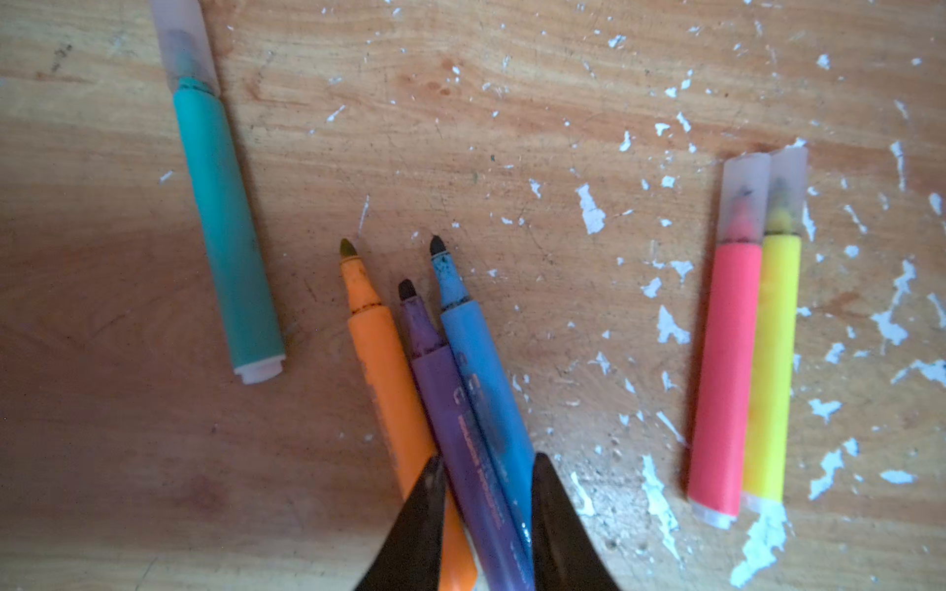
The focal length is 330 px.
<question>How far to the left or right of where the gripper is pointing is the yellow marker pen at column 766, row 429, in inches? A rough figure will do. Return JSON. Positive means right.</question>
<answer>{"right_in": 4}</answer>
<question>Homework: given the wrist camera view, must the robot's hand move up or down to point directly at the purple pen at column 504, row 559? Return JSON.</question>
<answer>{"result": "down"}</answer>
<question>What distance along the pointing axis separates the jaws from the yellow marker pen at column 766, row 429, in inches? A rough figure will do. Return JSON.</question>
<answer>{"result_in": 1}</answer>
